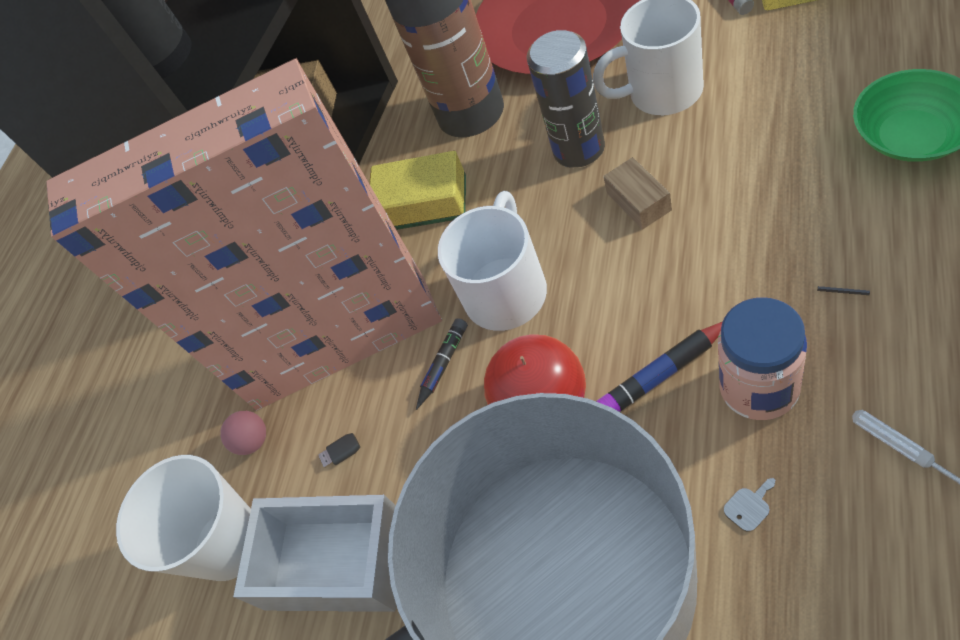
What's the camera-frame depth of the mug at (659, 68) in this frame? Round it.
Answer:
Around 31 inches.
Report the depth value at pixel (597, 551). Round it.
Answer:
Maybe 25 inches.
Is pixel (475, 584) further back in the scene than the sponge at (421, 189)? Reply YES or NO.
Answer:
NO.
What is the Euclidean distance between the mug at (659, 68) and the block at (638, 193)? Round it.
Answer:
~5 inches
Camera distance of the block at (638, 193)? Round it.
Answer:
Maybe 30 inches.
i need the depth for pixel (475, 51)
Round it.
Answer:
About 32 inches.
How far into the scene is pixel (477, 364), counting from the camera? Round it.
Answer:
Maybe 29 inches.
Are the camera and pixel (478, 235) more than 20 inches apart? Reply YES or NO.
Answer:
YES.
